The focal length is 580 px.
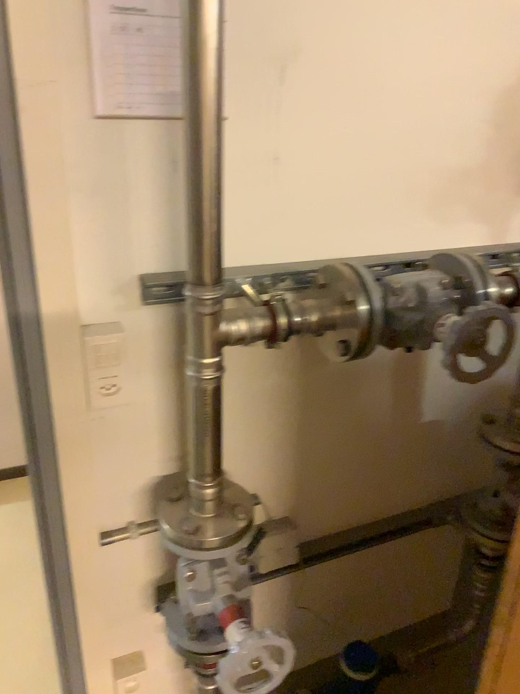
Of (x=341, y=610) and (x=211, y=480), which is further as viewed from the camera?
(x=341, y=610)

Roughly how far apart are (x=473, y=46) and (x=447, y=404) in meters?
0.79

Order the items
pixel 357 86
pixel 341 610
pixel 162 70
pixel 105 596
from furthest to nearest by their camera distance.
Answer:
pixel 341 610, pixel 105 596, pixel 357 86, pixel 162 70

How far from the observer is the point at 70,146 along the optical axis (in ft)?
2.84

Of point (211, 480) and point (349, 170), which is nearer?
point (211, 480)

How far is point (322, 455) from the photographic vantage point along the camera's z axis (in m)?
1.32

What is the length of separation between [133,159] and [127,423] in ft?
1.55

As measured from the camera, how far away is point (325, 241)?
1112mm

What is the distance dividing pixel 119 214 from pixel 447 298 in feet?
1.81

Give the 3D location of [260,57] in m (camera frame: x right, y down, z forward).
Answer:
(0.00, -0.46, 0.93)

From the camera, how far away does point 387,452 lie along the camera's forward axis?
140 cm

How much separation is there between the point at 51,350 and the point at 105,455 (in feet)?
0.81

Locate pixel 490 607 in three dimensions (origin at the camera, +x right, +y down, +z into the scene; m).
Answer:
(0.55, 0.64, 1.38)

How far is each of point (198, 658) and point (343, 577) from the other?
0.59 meters

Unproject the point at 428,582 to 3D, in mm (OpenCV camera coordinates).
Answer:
(498, 717, 1702)

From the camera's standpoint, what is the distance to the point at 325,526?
1.41 metres

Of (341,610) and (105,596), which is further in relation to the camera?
(341,610)

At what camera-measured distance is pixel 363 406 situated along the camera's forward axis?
4.31ft

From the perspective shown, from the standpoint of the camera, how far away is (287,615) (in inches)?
57.4

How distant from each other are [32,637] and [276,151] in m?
1.62

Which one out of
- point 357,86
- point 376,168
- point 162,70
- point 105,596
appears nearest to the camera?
point 162,70

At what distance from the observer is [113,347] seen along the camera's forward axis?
3.23 ft

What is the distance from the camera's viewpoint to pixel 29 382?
98cm
